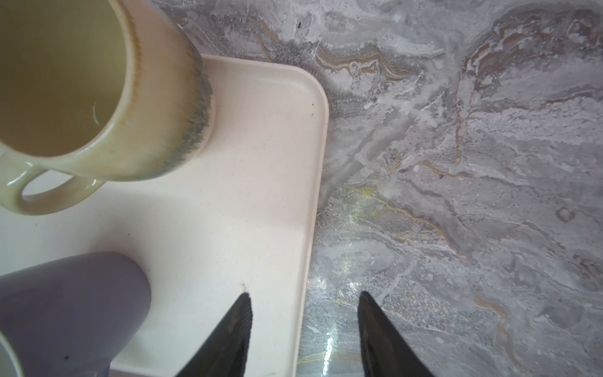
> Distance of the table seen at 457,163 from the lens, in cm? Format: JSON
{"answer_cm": 17.5}
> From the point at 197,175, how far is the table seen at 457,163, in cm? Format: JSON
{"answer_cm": 21.8}
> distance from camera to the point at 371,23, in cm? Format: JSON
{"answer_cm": 17.4}
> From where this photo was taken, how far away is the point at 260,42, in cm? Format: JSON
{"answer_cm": 17.8}
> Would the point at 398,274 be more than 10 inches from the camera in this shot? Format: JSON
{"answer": false}
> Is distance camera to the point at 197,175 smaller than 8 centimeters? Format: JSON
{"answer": false}
